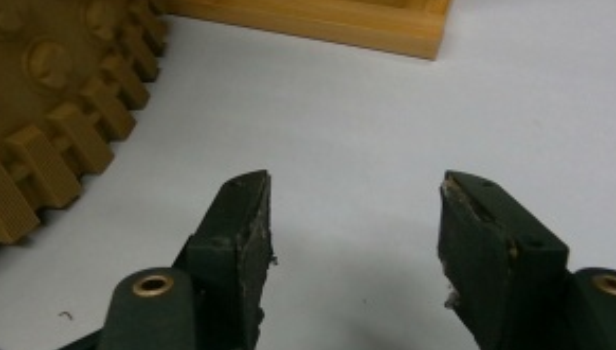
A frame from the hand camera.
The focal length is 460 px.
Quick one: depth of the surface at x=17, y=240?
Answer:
Seen from the camera, the surface at x=17, y=240 lies at a depth of 15 centimetres.
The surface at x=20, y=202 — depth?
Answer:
The camera is separated from the surface at x=20, y=202 by 14 centimetres.
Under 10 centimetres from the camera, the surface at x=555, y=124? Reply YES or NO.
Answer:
NO
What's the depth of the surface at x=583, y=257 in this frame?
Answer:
The camera sees the surface at x=583, y=257 at a depth of 14 centimetres.
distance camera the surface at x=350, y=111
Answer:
In this image, the depth of the surface at x=350, y=111 is roughly 18 centimetres.
